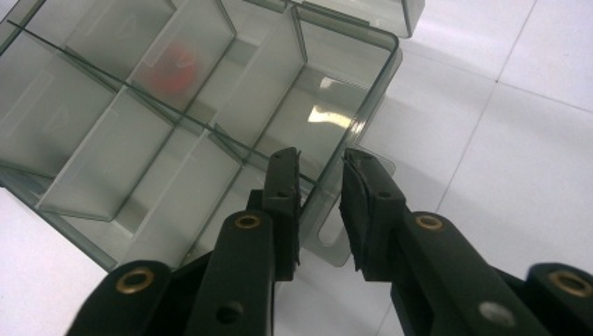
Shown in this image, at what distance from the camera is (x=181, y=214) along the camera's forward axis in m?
0.127

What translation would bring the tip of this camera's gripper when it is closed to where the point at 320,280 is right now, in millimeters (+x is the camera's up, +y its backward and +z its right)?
(-43, -21, 2)

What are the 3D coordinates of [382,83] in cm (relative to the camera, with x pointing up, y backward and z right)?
(2.7, -9.6, 2.7)

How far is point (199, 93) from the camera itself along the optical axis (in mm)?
173

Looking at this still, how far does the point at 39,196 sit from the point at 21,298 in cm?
6.5

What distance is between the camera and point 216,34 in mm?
165

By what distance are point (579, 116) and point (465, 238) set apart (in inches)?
4.72

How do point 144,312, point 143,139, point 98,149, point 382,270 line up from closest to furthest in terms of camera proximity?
point 144,312 → point 382,270 → point 98,149 → point 143,139

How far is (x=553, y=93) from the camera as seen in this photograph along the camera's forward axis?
13.9cm

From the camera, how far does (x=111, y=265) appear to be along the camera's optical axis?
10.9cm

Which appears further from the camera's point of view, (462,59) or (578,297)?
(462,59)

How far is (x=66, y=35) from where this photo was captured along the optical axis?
0.149m

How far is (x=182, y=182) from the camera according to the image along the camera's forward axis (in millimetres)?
119

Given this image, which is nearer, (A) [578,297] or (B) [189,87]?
(A) [578,297]

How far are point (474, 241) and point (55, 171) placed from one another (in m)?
0.218

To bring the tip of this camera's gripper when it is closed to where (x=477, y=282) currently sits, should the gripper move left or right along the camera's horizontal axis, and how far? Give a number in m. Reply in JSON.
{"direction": "right", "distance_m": 0.023}

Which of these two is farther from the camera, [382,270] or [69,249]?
[69,249]

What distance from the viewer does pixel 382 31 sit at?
11.0cm

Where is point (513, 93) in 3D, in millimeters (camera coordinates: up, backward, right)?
(35, -142, 103)

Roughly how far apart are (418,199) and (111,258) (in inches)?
5.13

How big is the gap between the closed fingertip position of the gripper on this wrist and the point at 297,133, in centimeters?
4.9

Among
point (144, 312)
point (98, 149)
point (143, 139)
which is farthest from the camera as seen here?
point (143, 139)

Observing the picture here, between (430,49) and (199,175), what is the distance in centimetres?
13.0

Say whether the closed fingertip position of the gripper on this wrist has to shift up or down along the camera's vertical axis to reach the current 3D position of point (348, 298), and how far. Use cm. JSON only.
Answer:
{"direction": "down", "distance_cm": 5.0}

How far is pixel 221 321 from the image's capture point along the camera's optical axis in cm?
4.7

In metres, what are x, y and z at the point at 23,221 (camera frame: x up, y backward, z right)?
(-0.031, -0.171, -0.155)

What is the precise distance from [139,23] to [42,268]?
0.145 metres
